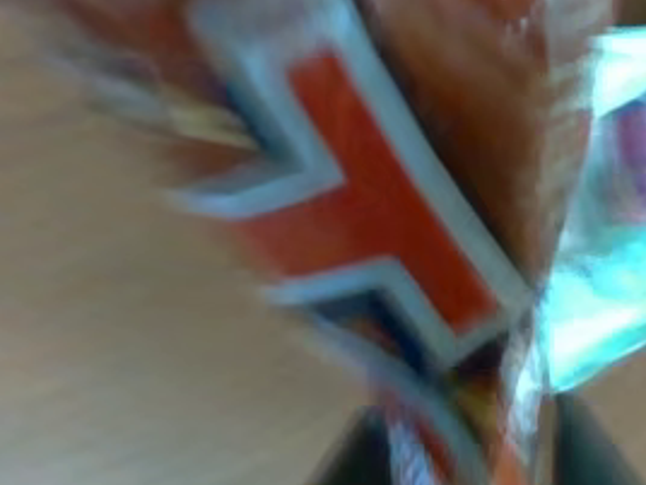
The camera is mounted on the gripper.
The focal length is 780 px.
(1) distance camera the point at (x=644, y=307)
Measure in metres.
Solution: Around 0.238 m.
(2) What's the distance between the point at (x=230, y=394) and the point at (x=116, y=150) in metres?
Solution: approx 0.080 m
(3) What's the camera's distance to the point at (x=63, y=117) in metres?
Solution: It's roughly 0.240 m from the lens.
(4) Of the point at (x=230, y=394) and the point at (x=374, y=457), is the latter farther from the camera? Reply YES or NO.
Solution: NO
(5) camera to the point at (x=116, y=150) distance pls
Measure in metres.
Solution: Approximately 0.242 m.
(6) What depth does the camera see the point at (x=39, y=174) at in metres?
Solution: It's about 0.239 m away.
